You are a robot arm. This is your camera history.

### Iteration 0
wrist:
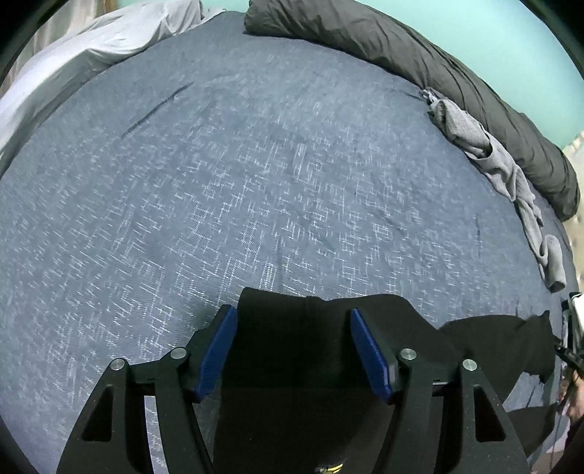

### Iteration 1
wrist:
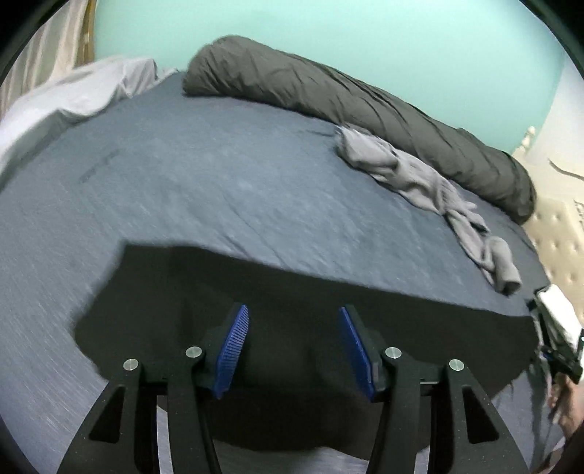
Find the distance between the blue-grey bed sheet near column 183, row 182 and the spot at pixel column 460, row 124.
About 1270 mm.
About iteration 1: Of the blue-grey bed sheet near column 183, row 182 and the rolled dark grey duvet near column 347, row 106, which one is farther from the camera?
The rolled dark grey duvet.
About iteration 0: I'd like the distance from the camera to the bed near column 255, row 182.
About 215 mm.
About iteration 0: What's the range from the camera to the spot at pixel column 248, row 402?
About 120 mm.
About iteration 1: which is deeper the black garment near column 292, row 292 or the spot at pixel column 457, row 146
The spot at pixel column 457, row 146.
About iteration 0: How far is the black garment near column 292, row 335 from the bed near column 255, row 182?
About 149 mm.
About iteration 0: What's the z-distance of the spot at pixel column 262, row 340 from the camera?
About 135 mm.
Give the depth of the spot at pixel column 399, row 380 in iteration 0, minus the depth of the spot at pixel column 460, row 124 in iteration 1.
-722 mm.
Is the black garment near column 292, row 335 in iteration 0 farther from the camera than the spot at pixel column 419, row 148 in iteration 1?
Nope.
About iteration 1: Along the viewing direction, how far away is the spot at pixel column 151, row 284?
About 171 mm.
